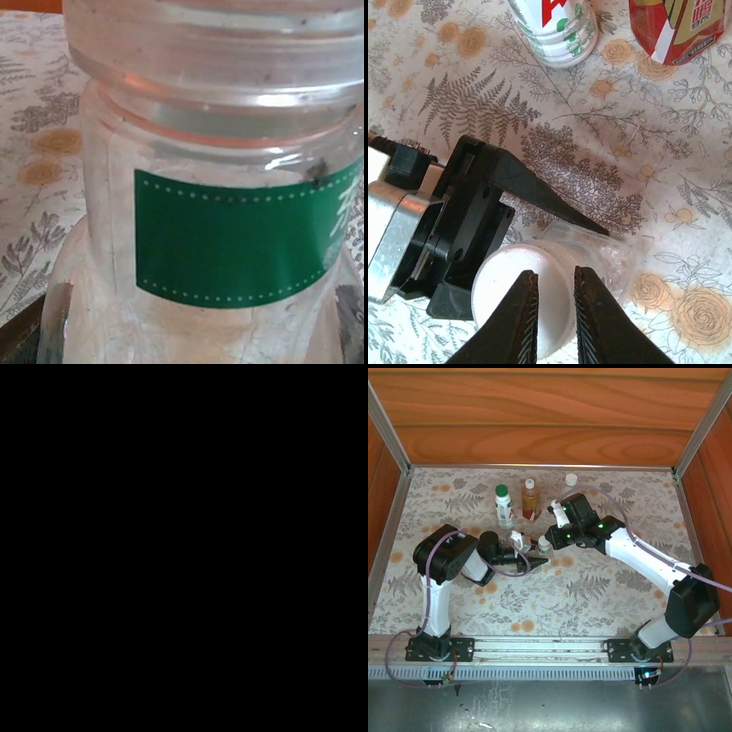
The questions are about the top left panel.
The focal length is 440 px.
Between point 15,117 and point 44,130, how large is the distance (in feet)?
0.122

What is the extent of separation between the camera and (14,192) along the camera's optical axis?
26.9 centimetres

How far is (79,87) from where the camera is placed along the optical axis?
0.405 m

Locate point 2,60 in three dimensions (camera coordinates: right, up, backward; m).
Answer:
(-0.187, 0.127, -0.460)

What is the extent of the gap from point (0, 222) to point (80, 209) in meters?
0.043

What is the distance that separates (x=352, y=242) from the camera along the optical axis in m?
0.238

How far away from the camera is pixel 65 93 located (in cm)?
39.4

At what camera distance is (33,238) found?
9.26 inches

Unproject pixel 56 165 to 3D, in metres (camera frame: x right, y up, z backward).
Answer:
(-0.082, 0.011, -0.294)

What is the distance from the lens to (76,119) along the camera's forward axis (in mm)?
352

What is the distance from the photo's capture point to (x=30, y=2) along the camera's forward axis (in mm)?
677

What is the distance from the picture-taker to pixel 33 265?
0.220 m

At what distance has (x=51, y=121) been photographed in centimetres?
34.7

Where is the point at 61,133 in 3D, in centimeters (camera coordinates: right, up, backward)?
(-9.0, 3.6, -33.1)
